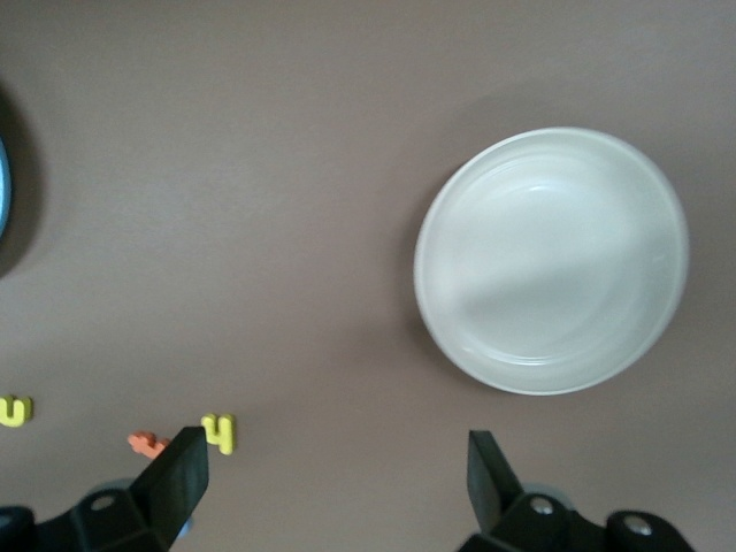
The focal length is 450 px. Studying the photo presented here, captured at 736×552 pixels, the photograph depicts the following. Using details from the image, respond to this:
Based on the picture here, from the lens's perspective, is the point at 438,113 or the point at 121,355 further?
the point at 121,355

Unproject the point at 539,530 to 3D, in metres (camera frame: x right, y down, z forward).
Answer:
(0.037, 0.055, 0.096)

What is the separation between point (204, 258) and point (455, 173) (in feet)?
0.682

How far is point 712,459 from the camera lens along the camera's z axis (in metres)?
0.375

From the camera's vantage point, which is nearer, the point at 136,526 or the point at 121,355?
the point at 136,526

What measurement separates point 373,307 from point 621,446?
24.3cm

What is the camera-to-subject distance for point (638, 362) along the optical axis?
362mm

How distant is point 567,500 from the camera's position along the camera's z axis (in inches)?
15.12

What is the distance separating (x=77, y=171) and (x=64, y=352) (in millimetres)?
150

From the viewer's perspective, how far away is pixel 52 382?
37.3 centimetres

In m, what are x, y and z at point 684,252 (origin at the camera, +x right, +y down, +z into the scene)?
(0.230, -0.019, 0.322)

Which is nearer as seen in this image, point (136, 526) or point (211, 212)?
point (136, 526)

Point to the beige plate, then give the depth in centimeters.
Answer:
[552, 259], 34.3 centimeters

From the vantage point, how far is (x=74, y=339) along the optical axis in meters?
0.366

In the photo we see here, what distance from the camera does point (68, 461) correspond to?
0.386 metres

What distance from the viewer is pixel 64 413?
1.240 feet

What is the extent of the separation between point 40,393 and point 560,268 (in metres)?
0.442

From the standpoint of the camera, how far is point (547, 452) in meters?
0.377
